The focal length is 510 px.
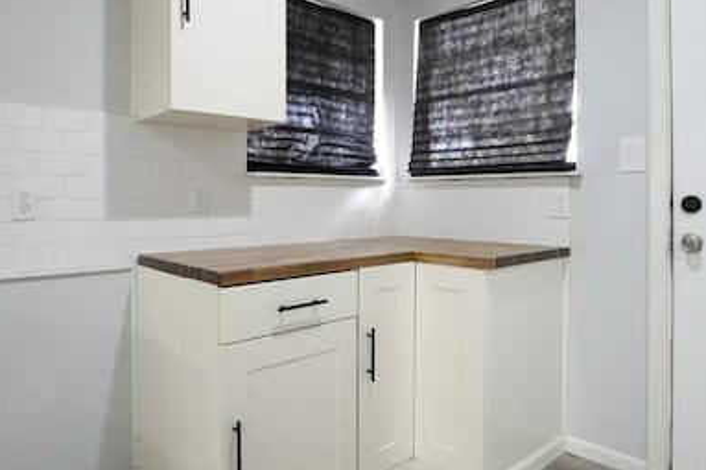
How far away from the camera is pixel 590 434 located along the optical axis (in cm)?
221

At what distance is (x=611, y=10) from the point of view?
204 cm

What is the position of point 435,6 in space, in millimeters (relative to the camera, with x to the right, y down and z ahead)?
(430, -1206, 2641)

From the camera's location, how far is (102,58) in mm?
1764

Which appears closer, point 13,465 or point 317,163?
point 13,465

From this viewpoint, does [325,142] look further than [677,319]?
Yes

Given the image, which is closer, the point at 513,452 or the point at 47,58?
the point at 47,58

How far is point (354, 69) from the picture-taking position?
2.67m

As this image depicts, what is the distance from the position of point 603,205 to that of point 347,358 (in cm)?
121

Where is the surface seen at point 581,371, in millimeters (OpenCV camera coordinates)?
(945, 558, 2219)

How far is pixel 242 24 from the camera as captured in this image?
176 centimetres

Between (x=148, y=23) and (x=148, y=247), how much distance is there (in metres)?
0.81

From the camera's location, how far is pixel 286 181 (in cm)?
233

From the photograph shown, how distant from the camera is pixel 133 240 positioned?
1.86m

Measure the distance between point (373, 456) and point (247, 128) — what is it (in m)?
1.34

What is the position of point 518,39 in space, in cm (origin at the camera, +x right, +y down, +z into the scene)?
(76, -90, 233)

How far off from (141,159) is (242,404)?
0.97 meters

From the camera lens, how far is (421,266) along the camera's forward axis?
78.6 inches

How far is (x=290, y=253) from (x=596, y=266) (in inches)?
49.0

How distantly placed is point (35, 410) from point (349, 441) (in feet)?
3.42

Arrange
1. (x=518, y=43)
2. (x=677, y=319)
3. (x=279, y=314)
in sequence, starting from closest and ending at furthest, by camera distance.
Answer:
(x=279, y=314) → (x=677, y=319) → (x=518, y=43)

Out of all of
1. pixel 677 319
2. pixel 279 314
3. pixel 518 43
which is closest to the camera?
pixel 279 314

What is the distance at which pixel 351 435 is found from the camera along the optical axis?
1818 mm
